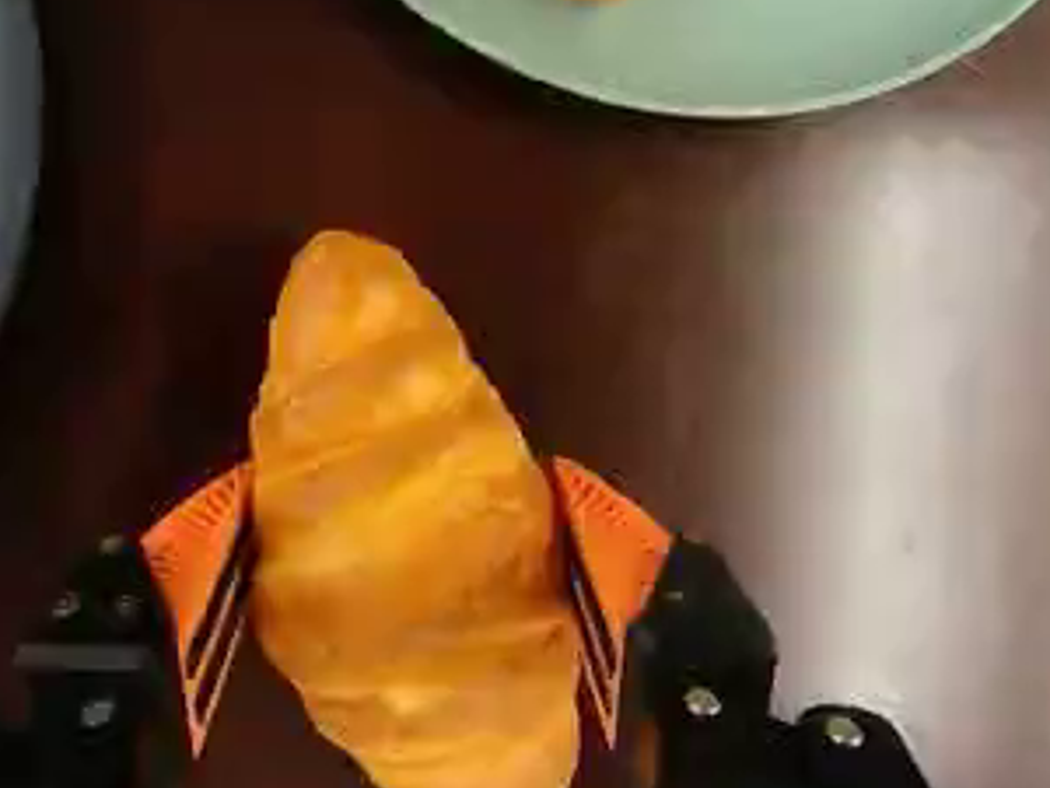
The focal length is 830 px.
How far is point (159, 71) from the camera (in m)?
0.192
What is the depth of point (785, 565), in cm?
22.4
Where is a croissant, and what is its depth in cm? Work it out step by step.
Location: (411, 607)
Endpoints: (260, 546), (554, 546)
Size in the image = 554 - 260 = 294 px
Real size ≈ 5.6 cm
Distance from the camera = focal length * real size / size in the image = 830 * 5.6 / 294 = 15.8 cm
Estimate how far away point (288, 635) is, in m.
0.156
